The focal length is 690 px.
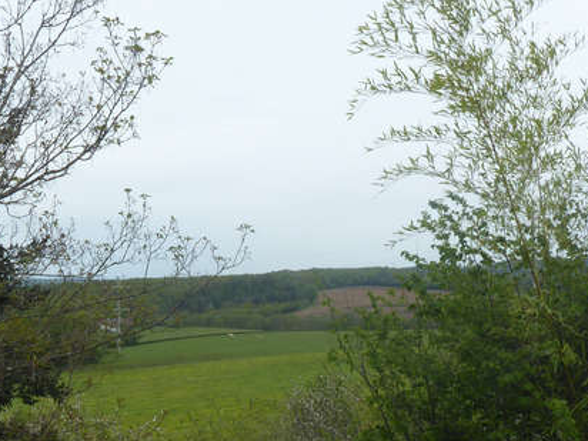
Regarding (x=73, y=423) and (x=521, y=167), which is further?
(x=73, y=423)

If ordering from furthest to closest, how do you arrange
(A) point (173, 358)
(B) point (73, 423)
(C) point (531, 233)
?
(A) point (173, 358), (B) point (73, 423), (C) point (531, 233)

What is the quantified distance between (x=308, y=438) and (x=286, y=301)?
4139 millimetres

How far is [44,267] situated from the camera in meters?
11.3

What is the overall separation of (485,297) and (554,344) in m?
0.84

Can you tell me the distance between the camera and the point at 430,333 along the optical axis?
636cm

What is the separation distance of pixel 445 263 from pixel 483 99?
160cm

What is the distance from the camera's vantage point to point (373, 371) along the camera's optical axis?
6.89 metres

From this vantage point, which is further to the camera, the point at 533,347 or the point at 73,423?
the point at 73,423

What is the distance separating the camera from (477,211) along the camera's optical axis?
6294 mm

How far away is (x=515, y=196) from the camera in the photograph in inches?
259

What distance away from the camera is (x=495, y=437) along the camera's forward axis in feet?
17.8

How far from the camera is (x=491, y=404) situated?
5.80m

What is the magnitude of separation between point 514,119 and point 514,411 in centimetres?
271

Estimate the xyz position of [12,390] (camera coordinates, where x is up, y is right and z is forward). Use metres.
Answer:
(-2.96, -4.91, 11.58)

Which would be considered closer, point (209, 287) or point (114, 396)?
point (209, 287)

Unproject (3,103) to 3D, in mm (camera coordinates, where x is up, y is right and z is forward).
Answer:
(1708, -4263, 10019)

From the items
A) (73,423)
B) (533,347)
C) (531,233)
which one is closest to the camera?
(533,347)

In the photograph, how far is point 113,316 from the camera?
438 inches

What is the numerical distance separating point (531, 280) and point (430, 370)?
1.26 meters

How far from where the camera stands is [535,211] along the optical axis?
260 inches

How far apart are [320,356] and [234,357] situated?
535 inches

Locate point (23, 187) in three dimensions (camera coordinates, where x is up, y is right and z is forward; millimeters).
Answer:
(469, -3910, 9811)
